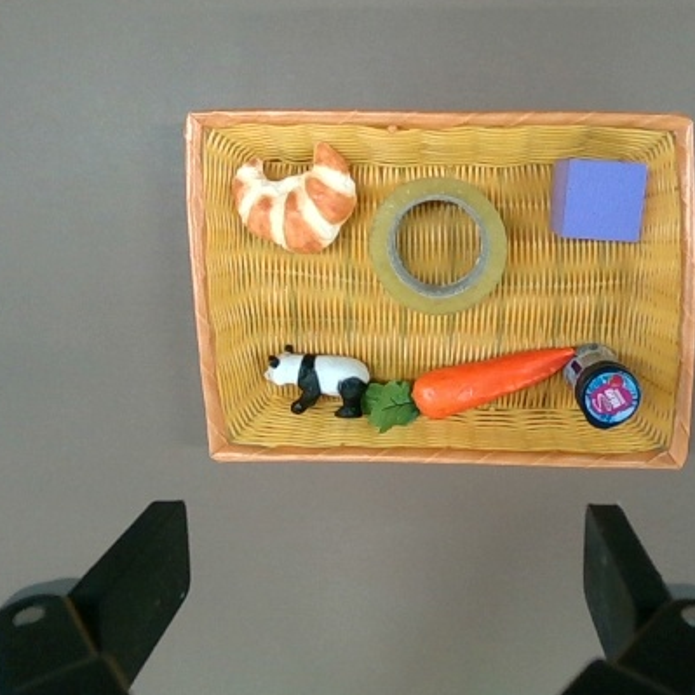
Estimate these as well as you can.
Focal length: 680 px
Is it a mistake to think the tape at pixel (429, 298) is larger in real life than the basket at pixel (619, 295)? Yes.
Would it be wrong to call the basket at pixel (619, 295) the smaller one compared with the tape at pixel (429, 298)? Yes.
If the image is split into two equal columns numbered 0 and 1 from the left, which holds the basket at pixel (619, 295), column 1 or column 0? Column 1.
